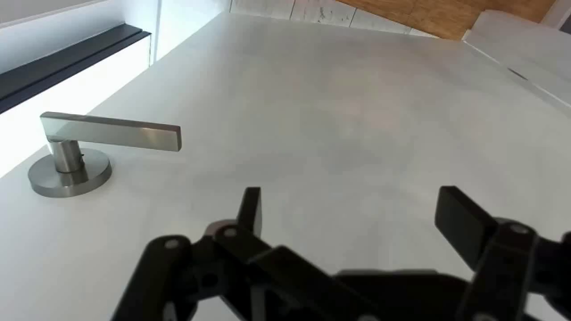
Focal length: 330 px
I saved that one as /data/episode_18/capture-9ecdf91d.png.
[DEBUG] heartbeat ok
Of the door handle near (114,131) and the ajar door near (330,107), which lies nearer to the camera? the door handle
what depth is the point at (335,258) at The depth is 11.0 in.
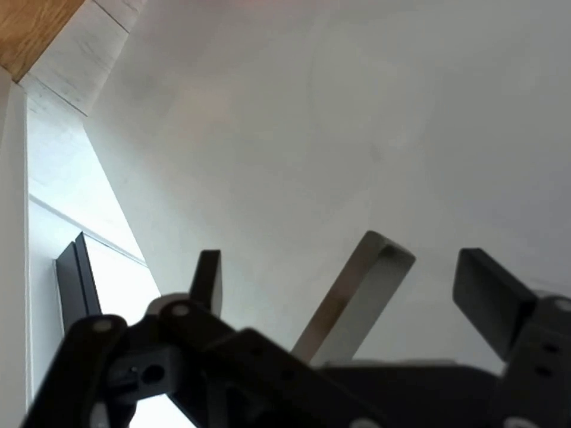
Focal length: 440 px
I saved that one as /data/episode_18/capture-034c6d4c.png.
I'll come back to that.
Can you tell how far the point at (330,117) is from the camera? 12.6 in, roughly.
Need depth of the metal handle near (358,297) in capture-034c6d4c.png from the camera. The camera is 6.6 in from the metal handle near (358,297) in capture-034c6d4c.png.
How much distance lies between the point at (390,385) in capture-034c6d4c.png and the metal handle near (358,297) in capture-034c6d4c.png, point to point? Roughly 3.0 in.
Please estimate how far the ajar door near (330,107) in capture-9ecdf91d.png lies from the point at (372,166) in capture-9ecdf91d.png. About 6.3 in apart.
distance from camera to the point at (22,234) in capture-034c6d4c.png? Its depth is about 13.2 in.
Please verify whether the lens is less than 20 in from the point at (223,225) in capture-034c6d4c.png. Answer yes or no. Yes.
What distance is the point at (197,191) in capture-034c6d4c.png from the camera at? The point at (197,191) in capture-034c6d4c.png sits about 16.5 in away.
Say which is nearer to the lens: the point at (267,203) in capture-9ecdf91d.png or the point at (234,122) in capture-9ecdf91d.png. The point at (267,203) in capture-9ecdf91d.png is closest.
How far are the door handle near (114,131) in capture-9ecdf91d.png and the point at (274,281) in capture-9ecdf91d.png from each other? Close to 10.2 in.
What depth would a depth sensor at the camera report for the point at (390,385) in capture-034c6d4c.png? Around 3.6 in.
